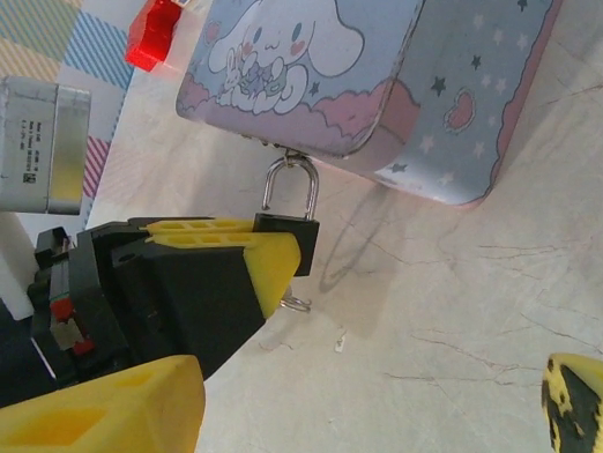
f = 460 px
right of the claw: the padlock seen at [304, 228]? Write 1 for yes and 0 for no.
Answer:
0
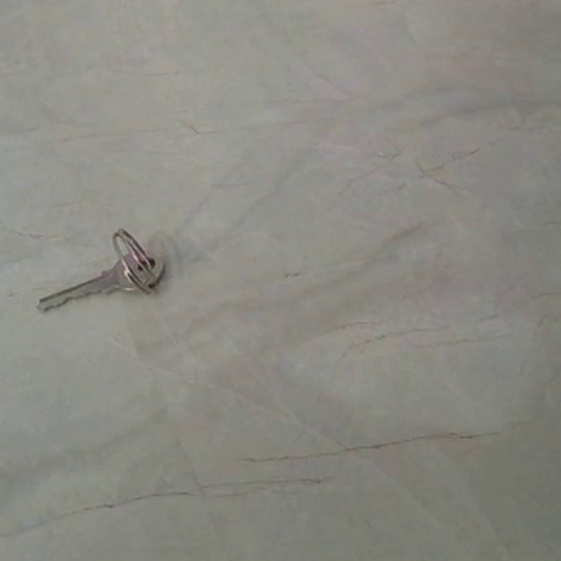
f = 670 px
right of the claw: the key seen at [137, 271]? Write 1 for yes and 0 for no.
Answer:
0
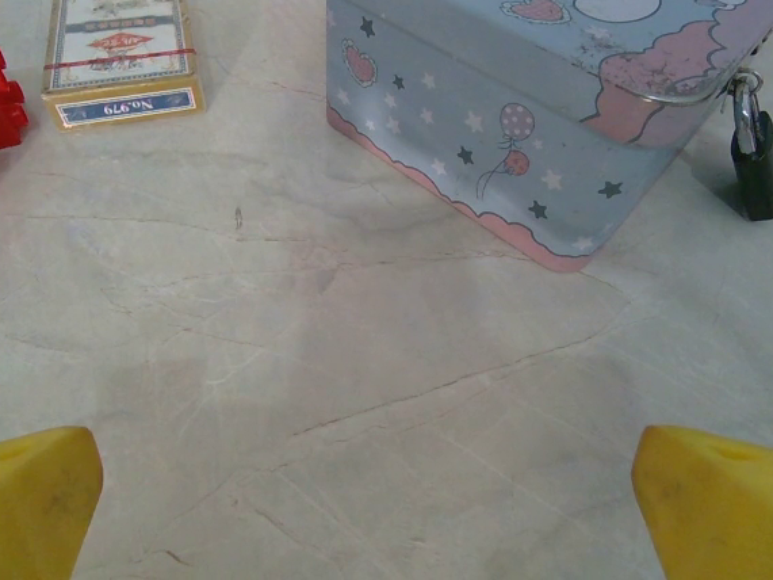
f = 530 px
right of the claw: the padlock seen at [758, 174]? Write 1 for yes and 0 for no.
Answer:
1
